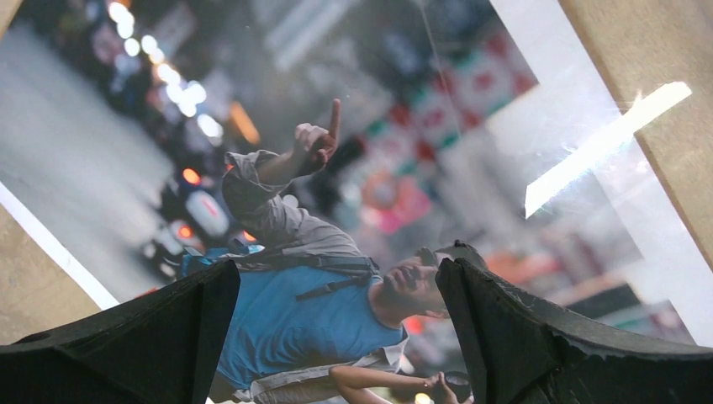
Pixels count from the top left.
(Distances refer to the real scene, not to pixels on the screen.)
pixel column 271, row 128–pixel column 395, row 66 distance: 0.061m
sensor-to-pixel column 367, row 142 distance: 0.154m
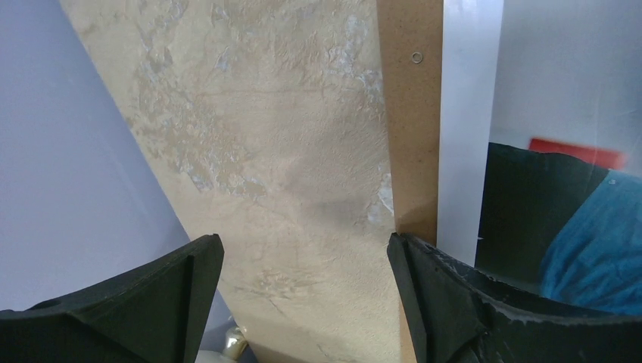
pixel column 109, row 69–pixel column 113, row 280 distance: 0.194m
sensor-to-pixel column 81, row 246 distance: 0.262m
